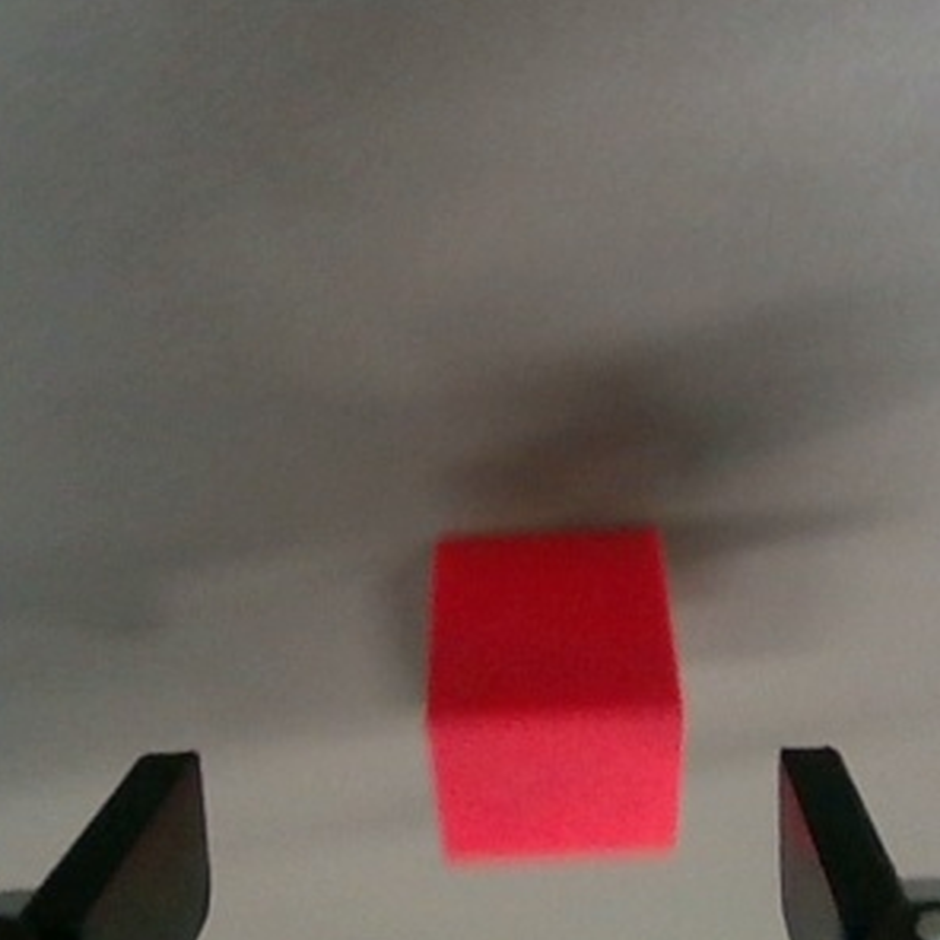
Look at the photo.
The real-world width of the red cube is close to 0.034 m.
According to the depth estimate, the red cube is 0.165 m from the camera.
